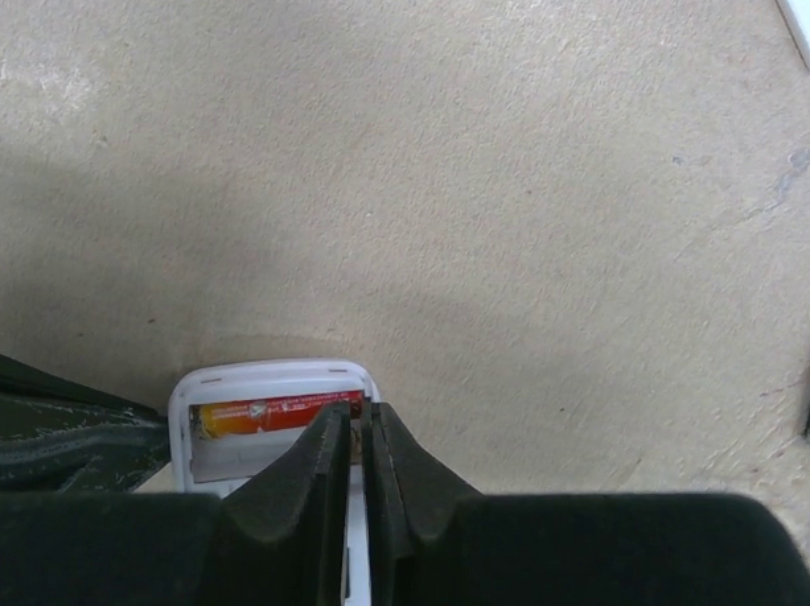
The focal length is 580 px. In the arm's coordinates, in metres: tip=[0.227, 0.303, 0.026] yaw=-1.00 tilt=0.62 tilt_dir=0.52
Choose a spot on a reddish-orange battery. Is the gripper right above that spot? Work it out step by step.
Reddish-orange battery: pixel (253, 415)
Going straight down, the gripper lands at: (355, 401)
Gap right in the image ~ -0.026 m
Gap up in the image ~ -0.002 m
Image right, in the arm's axes = (cos(yaw), sin(yaw)) = (cos(-1.00), sin(-1.00)) = (0.540, -0.841)
Image up, in the arm's axes = (-sin(yaw), cos(yaw)) = (0.841, 0.540)
Move = gap right * image right + gap up * image up = -0.026 * (0.540, -0.841) + (-0.002) * (0.841, 0.540) = (-0.016, 0.021) m
New position = tip + move = (0.227, 0.303) + (-0.016, 0.021) = (0.211, 0.324) m
Length of the move = sqrt((-0.016)**2 + 0.021**2) = 0.026 m
Lined up (within 0.02 m)? 0.026 >= 0.02, so no
